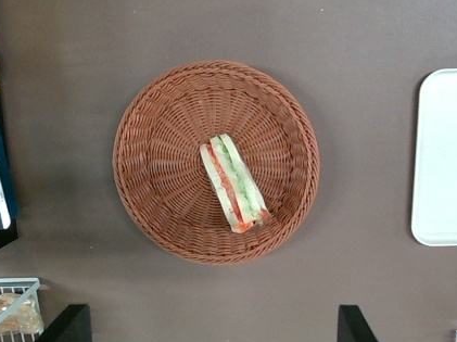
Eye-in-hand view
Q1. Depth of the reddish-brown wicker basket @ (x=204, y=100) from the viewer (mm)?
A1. Maybe 615 millimeters.

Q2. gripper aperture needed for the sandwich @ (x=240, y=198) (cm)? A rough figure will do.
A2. Somewhere near 6 centimeters.

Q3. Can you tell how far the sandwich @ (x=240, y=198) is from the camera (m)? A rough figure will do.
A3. Roughly 0.55 meters.

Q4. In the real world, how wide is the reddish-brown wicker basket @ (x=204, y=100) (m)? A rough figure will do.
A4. 0.29 meters

